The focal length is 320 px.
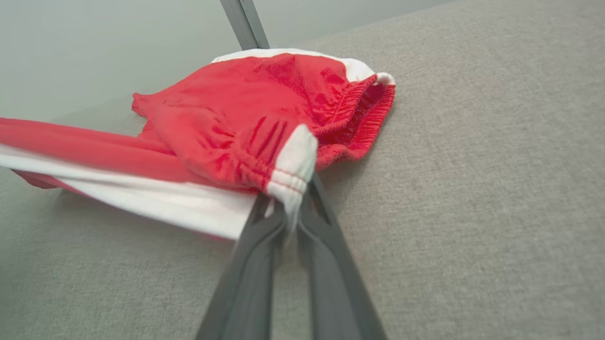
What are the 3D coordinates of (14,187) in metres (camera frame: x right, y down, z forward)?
(-0.319, 0.020, 0.327)

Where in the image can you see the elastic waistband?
(293,170)

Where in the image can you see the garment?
(272, 92)

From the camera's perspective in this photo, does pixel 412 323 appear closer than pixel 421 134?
Yes

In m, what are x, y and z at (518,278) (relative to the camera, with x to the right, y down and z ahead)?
(0.098, 0.049, 0.143)

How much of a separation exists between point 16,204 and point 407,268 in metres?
0.370

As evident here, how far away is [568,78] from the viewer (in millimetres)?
210

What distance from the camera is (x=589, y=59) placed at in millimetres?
218

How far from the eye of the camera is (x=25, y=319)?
20.3cm

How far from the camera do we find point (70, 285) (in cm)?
21.0

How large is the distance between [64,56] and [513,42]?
89.3 centimetres

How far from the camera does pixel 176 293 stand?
184 mm

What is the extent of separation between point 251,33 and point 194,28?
0.409ft

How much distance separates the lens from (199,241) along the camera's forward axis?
0.662ft

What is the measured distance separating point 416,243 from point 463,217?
0.029 m

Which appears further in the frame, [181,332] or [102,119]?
[102,119]

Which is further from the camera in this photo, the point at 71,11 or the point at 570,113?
the point at 71,11

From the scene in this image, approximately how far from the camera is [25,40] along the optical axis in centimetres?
68.4

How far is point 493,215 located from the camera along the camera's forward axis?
0.163 meters
